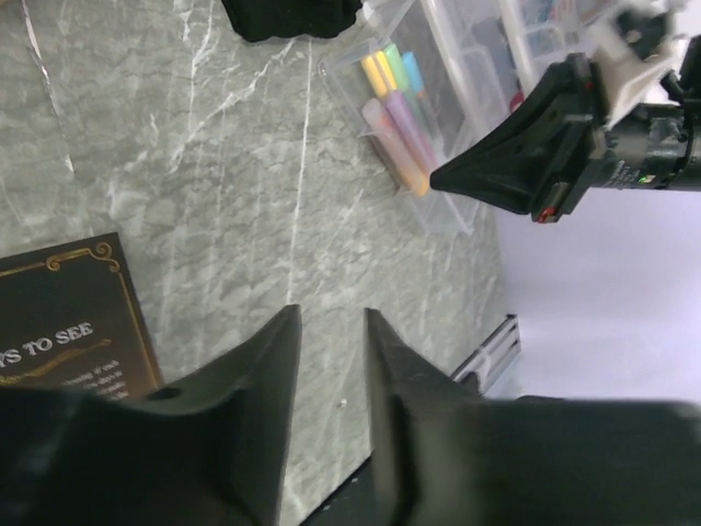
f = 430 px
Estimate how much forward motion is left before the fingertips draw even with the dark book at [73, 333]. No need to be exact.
3 centimetres.
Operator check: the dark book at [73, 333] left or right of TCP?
Left.
